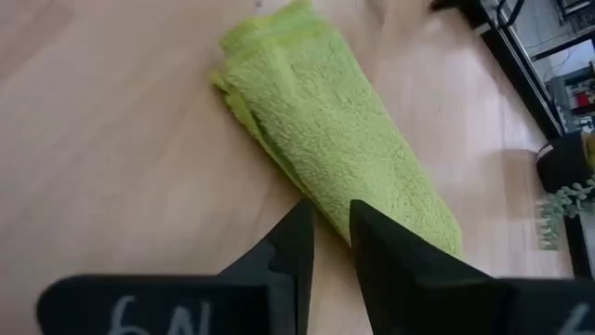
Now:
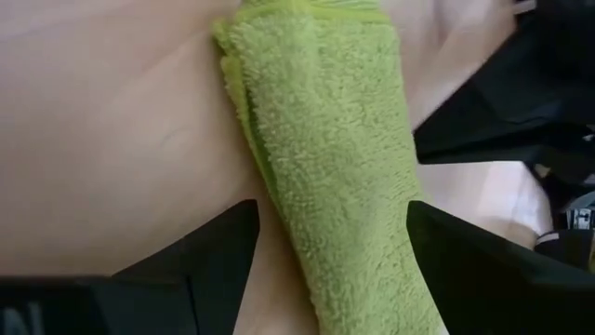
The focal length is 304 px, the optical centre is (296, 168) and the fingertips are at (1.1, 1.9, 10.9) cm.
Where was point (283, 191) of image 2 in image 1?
[301, 172]
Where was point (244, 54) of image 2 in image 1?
[243, 88]
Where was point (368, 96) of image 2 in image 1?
[337, 86]
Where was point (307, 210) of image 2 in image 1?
[324, 179]
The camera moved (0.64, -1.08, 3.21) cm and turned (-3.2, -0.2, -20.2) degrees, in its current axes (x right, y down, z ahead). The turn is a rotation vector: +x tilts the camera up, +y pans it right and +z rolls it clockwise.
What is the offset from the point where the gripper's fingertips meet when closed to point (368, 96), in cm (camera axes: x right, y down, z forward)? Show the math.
Same point in image 1: (337, 86)
Lens distortion: small
With the camera's turn undone = (337, 86) rotated by (3.2, 0.2, 20.2) degrees = (368, 88)
Shift in y = 88 − 96 = -8 px, too small to triangulate
Estimated depth ≈ 12.3 cm
Right of the camera = (x − centre x) × depth ÷ focal length = (368 − 296) × 12.3 ÷ 304 = 2.9 cm
Down from the camera = (y − centre y) × depth ÷ focal length = (96 − 168) × 12.3 ÷ 304 = -2.9 cm
From the fingertips = (right, down, depth) − fingertips = (2.9, -2.9, 12.3) − (1.1, 1.9, 10.9) = (1.8, -4.8, 1.4) cm
Would the fingertips close on that exact spot? no
